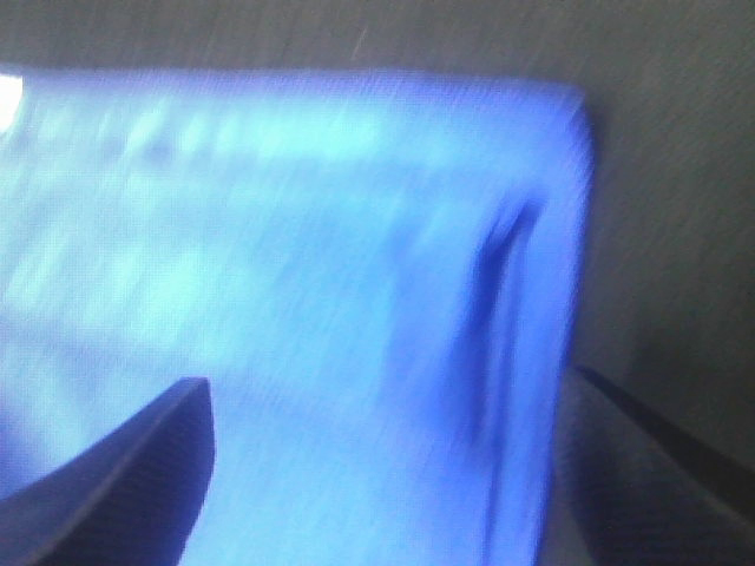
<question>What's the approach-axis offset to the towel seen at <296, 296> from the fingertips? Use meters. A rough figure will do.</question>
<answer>roughly 0.07 m</answer>
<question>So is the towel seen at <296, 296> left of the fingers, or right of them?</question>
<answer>left</answer>
